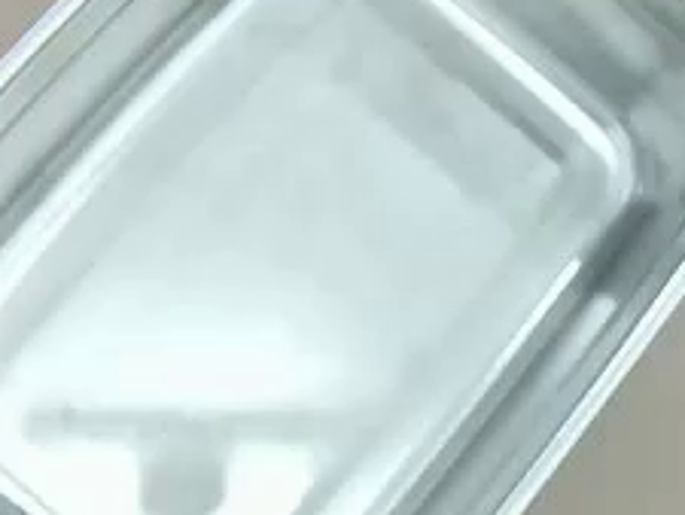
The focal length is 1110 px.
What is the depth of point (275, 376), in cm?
25.4
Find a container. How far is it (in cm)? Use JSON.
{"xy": [263, 281], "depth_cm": 25.5}
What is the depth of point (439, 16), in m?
0.267
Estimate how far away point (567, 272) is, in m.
0.267
